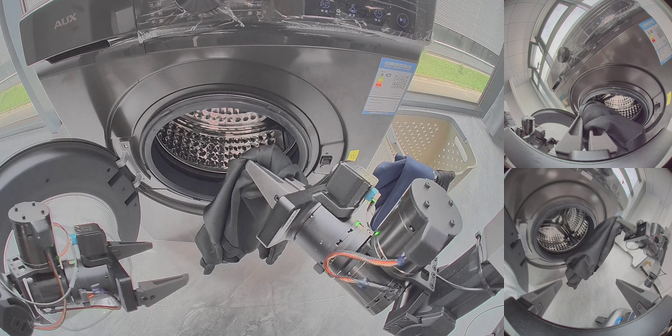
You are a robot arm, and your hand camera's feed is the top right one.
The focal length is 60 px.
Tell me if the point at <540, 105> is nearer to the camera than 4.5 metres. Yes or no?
yes

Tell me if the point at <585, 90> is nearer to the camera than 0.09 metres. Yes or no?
no

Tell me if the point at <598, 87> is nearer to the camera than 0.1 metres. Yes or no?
no

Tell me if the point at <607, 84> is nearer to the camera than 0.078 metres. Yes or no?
no

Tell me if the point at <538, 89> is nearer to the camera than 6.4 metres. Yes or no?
yes

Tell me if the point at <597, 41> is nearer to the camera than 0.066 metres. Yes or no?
no

